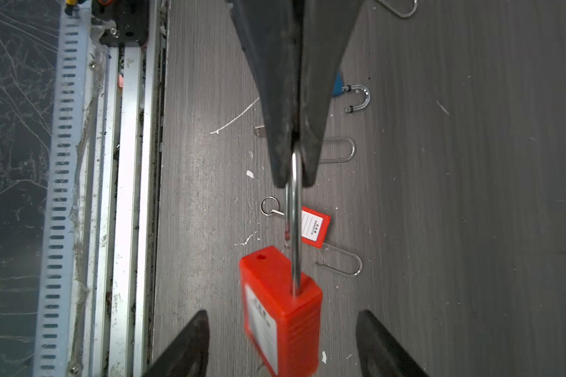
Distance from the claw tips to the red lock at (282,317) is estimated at 1.5cm.
